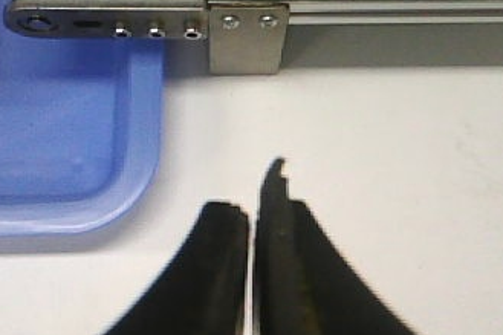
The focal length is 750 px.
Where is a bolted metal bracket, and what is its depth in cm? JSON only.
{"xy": [248, 29], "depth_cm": 31.8}
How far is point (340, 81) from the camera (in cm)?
36.4
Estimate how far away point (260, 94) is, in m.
0.360
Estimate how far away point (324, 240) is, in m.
0.099
